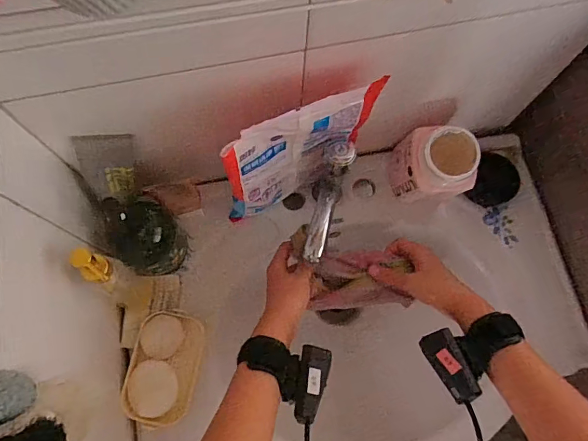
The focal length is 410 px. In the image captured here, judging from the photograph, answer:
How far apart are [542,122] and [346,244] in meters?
0.322

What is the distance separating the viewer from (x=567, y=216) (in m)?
0.574

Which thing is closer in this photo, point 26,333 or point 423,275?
point 26,333

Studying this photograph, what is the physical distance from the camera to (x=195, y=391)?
0.513 meters

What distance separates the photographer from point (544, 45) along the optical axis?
472 mm

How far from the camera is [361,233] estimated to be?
60.9cm

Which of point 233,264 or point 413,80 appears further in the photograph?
point 233,264

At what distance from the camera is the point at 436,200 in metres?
0.606

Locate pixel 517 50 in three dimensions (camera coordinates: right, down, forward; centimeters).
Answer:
(25.3, -19.3, 47.9)

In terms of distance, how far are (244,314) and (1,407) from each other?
36.6 centimetres

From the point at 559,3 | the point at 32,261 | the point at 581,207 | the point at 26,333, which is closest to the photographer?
the point at 26,333

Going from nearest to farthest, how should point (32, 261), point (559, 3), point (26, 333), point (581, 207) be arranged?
1. point (26, 333)
2. point (32, 261)
3. point (559, 3)
4. point (581, 207)

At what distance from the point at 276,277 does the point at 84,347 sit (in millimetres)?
223

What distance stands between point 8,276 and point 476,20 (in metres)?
0.513

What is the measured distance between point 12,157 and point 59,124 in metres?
0.079

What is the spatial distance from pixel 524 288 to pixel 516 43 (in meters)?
0.319

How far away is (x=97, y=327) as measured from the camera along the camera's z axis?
1.535ft

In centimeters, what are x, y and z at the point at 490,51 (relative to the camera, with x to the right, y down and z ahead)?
(22.3, -19.1, 47.7)

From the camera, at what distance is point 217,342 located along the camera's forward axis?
0.542 meters

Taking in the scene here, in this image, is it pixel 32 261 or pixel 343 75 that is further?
pixel 343 75

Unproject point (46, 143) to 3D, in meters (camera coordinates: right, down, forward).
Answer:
(-0.257, -0.079, 0.419)

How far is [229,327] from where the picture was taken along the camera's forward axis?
551 millimetres

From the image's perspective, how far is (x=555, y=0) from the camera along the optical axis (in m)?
0.433
